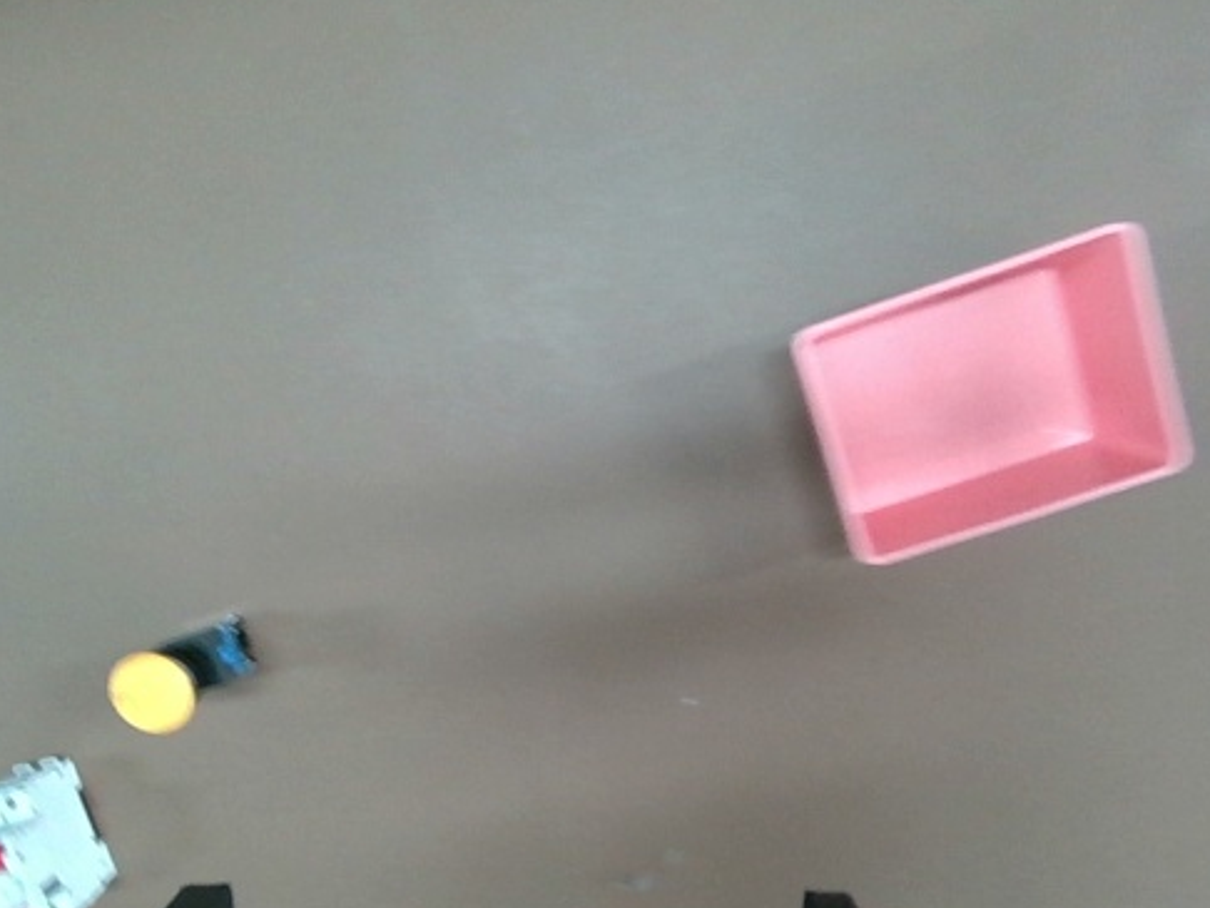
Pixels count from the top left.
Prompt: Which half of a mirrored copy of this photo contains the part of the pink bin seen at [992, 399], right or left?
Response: left

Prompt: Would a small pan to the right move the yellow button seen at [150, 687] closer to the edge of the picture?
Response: yes

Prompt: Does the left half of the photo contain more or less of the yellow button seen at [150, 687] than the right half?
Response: more

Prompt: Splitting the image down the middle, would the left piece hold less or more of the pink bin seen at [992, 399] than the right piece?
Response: less

